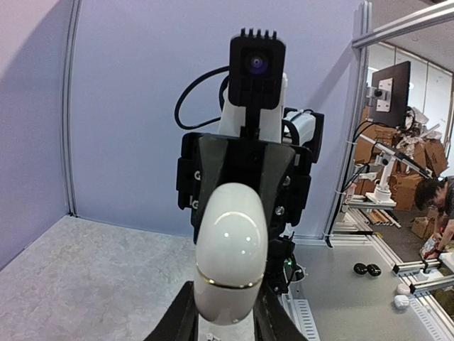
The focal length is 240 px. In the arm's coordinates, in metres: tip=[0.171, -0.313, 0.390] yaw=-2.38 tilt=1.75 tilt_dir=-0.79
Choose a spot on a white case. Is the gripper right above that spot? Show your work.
White case: pixel (230, 249)
Where the gripper would land: (225, 292)
Offset right in the picture ≈ -0.002 m
Offset up in the picture ≈ -0.018 m, ignoring height (the point only appears above the landing spot because of the viewpoint)
Picture right, in the arm's axes = (cos(yaw), sin(yaw)) = (cos(-2.38), sin(-2.38)) = (-0.724, -0.690)
Picture up, in the arm's axes = (-sin(yaw), cos(yaw)) = (0.690, -0.724)
Move = offset right × picture right + offset up × picture up = -0.002 × (-0.724, -0.690) + (-0.018) × (0.690, -0.724) = (-0.011, 0.014) m
Target = tip + move = (0.171, -0.313) + (-0.011, 0.014) = (0.160, -0.299) m
Length of the move = √((-0.011)² + 0.014²) = 0.018 m
Lined up (within 0.02 m)? 0.018 < 0.02, so yes
